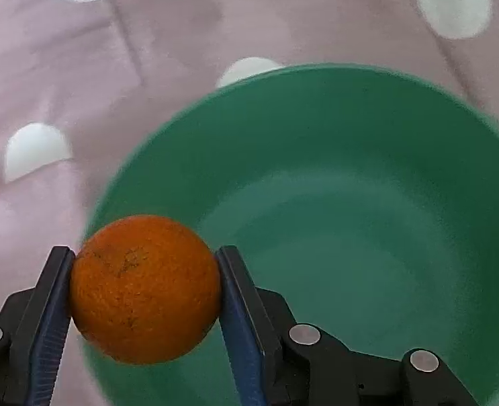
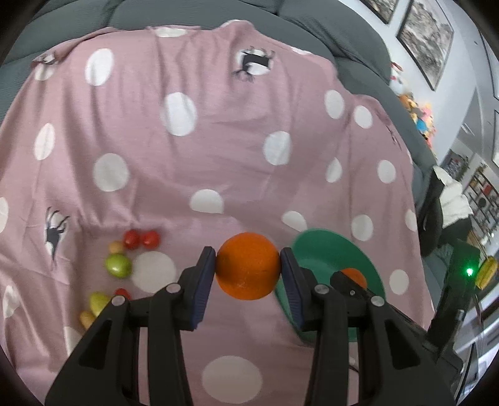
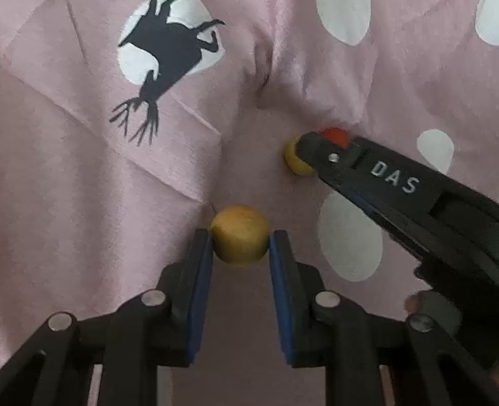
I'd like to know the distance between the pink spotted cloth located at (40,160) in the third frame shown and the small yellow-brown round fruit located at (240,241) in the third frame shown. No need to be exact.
10 centimetres
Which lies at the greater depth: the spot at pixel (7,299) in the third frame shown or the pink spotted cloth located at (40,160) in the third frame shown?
the pink spotted cloth located at (40,160) in the third frame shown
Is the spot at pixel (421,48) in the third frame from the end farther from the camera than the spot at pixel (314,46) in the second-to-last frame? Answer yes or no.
no
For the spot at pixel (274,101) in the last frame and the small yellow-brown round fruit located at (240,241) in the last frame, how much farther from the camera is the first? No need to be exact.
9 centimetres
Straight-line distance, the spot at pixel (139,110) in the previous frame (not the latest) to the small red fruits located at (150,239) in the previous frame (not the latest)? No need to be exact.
21 centimetres
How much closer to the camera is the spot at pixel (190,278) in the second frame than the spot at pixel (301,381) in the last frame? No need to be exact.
7 centimetres
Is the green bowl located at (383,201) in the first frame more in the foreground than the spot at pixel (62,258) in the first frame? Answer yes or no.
no
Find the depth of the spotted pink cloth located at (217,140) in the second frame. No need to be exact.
32 centimetres
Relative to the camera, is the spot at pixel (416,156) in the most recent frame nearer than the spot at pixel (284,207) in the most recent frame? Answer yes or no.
no
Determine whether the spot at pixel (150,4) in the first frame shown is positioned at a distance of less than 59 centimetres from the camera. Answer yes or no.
yes
